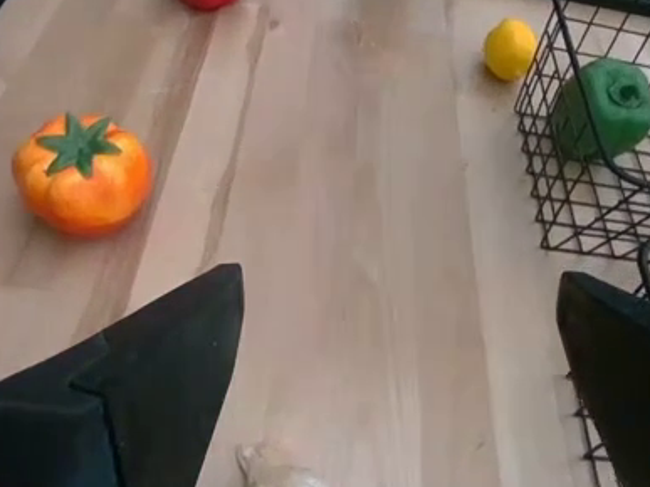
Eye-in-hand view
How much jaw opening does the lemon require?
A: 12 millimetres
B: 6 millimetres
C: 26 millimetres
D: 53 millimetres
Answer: D
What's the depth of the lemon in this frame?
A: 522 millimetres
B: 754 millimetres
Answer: A
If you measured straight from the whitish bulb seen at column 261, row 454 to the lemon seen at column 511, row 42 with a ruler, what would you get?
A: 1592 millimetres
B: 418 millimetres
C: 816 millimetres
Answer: B
